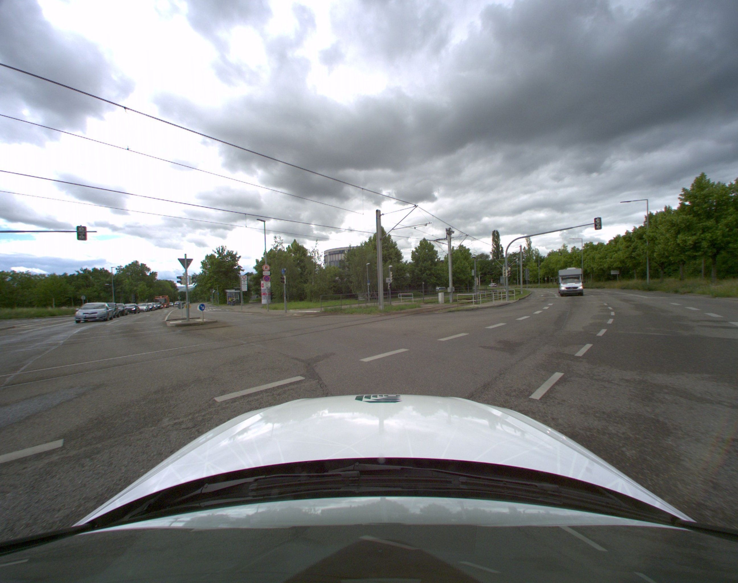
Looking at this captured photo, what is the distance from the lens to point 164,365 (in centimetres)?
644

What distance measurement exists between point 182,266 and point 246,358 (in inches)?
567

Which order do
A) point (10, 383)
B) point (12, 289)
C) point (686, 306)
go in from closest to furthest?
point (10, 383) < point (686, 306) < point (12, 289)

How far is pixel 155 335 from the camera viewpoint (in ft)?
40.2

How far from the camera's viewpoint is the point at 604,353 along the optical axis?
5999 millimetres

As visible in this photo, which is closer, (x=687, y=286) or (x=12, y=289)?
(x=687, y=286)

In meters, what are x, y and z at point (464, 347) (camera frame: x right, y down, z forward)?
(2.40, 1.50, 7.32)

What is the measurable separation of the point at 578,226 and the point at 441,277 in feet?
100

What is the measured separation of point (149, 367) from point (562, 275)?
35.9 meters

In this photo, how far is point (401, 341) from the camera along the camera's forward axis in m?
8.25

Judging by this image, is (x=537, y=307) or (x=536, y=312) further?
(x=537, y=307)

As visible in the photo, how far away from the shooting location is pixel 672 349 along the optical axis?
5.96m

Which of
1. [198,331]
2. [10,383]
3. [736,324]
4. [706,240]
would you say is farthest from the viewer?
[706,240]

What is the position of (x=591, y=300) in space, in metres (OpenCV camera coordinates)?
(17.06, 0.79, 21.69)

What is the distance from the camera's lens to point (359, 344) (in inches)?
323

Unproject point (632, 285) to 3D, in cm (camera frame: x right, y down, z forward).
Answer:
(3666, -57, 3921)

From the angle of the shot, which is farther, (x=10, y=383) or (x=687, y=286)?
(x=687, y=286)

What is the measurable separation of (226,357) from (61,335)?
42.5 ft

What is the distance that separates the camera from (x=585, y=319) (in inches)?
446

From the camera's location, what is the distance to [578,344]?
6.90m

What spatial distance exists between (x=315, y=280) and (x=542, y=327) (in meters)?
29.4

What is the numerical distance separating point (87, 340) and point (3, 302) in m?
50.8

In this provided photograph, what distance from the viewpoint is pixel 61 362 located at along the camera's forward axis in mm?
7357
